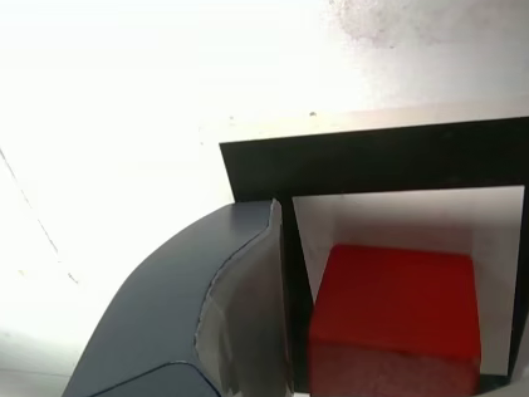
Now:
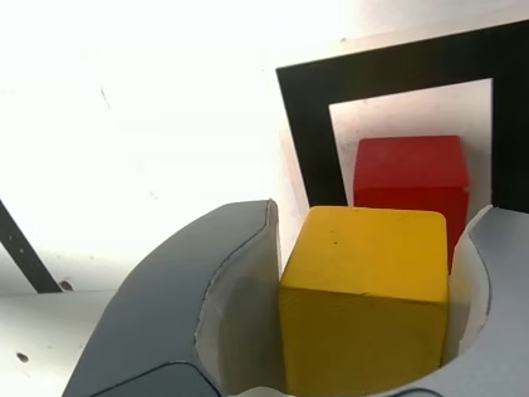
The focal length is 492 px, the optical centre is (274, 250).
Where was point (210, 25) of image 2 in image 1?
[130, 79]
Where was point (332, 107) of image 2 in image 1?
[296, 200]
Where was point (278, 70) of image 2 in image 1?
[222, 146]
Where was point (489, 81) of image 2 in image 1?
[521, 188]
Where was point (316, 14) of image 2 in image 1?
[274, 76]
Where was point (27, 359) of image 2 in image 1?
out of view
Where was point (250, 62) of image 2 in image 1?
[185, 131]
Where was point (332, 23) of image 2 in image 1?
[297, 90]
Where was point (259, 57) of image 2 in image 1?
[197, 126]
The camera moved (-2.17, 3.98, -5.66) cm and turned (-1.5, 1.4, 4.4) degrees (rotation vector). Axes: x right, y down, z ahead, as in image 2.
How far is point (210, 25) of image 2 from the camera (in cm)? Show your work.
In image 1: (130, 79)
Lens distortion: small
Corrected for the turn = (130, 79) rotated by (1.5, -1.4, -4.4) degrees = (102, 75)
Parallax in x = 102 − 210 = -108 px
Pixels from centre = 102 − 274 = -172 px
Depth = (focal length × move right − pixels from centre × move ahead) / parallax = (492 × (-2.17) − (-172) × (-5.66)) / (-108) = (-1067.64 − 973.52) / (-108) = -2041.16 / (-108) = 18.9 cm
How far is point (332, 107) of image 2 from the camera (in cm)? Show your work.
In image 1: (296, 200)
Lens distortion: small
Corrected for the turn = (296, 200) rotated by (1.5, -1.4, -4.4) degrees = (280, 186)
Parallax in y = 186 − 107 = 79 px
Pixels from centre = 186 − 250 = -64 px
Depth = (focal length × move down − pixels from centre × move ahead) / parallax = (492 × 3.98 − (-64) × (-5.66)) / 79 = (1958.16 − 362.24) / 79 = 1595.92 / 79 = 20.2 cm
